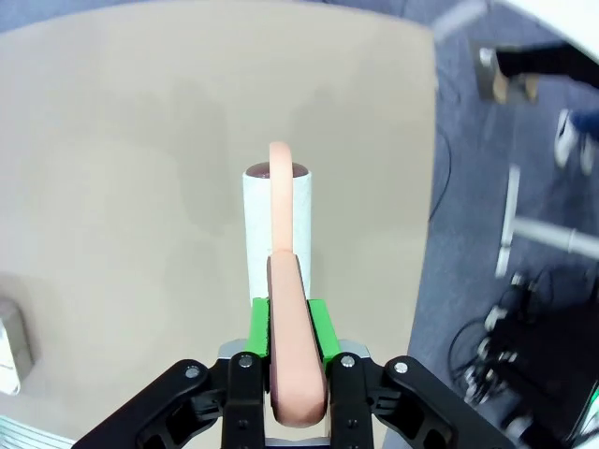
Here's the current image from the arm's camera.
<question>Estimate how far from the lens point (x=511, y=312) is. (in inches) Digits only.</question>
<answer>59.3</answer>
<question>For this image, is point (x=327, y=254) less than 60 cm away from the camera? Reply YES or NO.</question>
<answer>YES</answer>
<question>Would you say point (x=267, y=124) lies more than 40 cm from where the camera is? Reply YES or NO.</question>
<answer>NO</answer>
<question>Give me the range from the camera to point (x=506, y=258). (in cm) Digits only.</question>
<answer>144.4</answer>
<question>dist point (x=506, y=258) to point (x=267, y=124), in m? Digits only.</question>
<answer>1.538</answer>
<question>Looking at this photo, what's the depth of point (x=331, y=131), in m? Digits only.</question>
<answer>0.346</answer>
